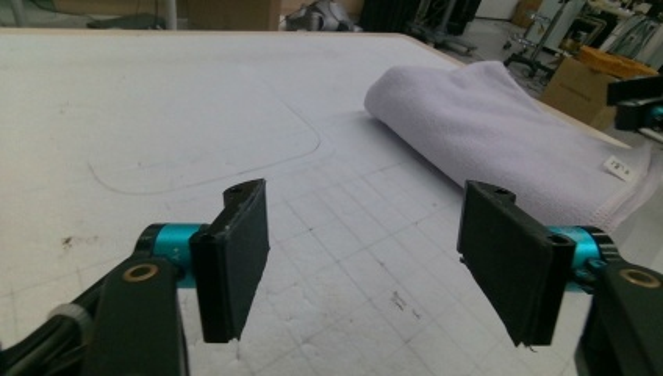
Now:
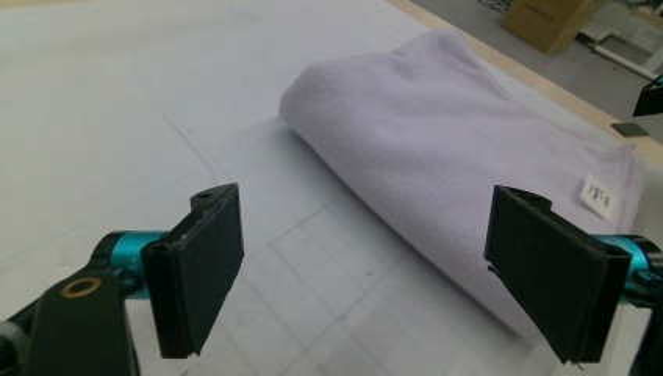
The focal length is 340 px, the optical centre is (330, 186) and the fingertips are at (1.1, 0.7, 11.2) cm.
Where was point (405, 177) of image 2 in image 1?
[463, 137]
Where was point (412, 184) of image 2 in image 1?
[468, 141]
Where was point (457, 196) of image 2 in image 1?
[503, 151]
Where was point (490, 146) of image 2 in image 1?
[528, 133]
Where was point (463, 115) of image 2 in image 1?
[506, 115]
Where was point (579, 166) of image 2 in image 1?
[603, 154]
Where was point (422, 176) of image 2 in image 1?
[476, 137]
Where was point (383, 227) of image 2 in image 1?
[444, 182]
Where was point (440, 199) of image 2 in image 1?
[490, 151]
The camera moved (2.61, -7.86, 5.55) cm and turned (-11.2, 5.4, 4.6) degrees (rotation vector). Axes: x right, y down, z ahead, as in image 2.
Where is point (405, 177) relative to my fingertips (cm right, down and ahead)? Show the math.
Same point in image 1: (463, 137)
Lens distortion: small
Without the rotation = (463, 137) rotated by (11.2, -5.4, -4.6) degrees = (426, 59)
Parallax in y = 59 - 177 = -118 px
Pixels from centre = 59 - 186 = -127 px
Depth = (focal length × move down - pixels from centre × move ahead) / parallax = (340 × (-7.86) - (-127) × 5.55) / (-118) = (-2672.4 - (-704.85)) / (-118) = -1967.55 / (-118) = 16.7 cm
Right of the camera = (x - centre x) × depth / focal length = (405 - 330) × 16.7 / 340 = 3.7 cm
Down from the camera = (y - centre y) × depth / focal length = (177 - 186) × 16.7 / 340 = -0.4 cm
From the fingertips = (right, down, depth) - fingertips = (3.7, -0.4, 16.7) - (1.1, 0.7, 11.2) = (2.6, -1.1, 5.5) cm
If I closed now, would that point be between the fingertips? no
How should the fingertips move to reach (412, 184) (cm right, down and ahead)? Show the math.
Same point in image 1: (468, 141)
Lens distortion: small
Without the rotation = (468, 141) rotated by (11.2, -5.4, -4.6) degrees = (431, 63)
Parallax in y = 63 - 184 = -121 px
Pixels from centre = 63 - 186 = -123 px
Depth = (focal length × move down - pixels from centre × move ahead) / parallax = (340 × (-7.86) - (-123) × 5.55) / (-121) = (-2672.4 - (-682.65)) / (-121) = -1989.75 / (-121) = 16.4 cm
Right of the camera = (x - centre x) × depth / focal length = (412 - 330) × 16.4 / 340 = 4.0 cm
Down from the camera = (y - centre y) × depth / focal length = (184 - 186) × 16.4 / 340 = -0.1 cm
From the fingertips = (right, down, depth) - fingertips = (4.0, -0.1, 16.4) - (1.1, 0.7, 11.2) = (2.9, -0.8, 5.2) cm
If I closed now, would that point be between the fingertips? no
